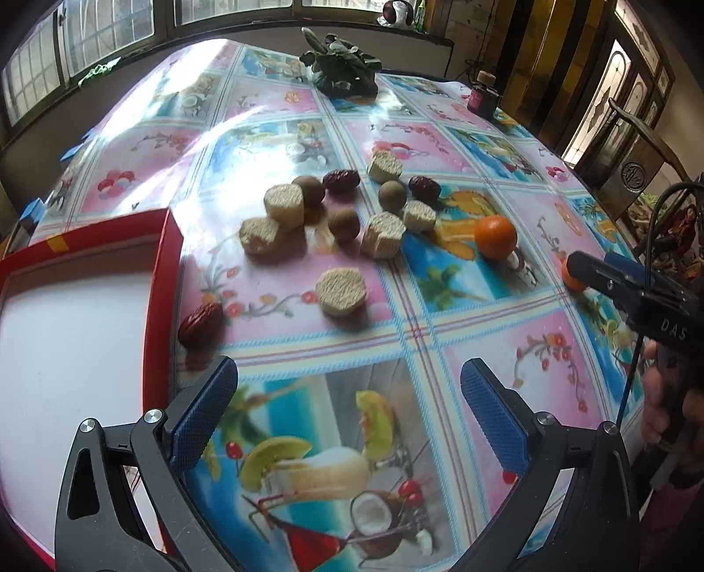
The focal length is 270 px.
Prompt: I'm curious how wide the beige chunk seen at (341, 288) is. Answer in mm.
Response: It measures about 26 mm.

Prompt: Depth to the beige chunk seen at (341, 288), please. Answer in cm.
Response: The camera is 15 cm from the beige chunk seen at (341, 288).

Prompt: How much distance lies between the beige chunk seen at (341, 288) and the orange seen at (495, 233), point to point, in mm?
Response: About 117 mm, straight-line.

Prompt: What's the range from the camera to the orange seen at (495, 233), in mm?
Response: Looks like 170 mm.

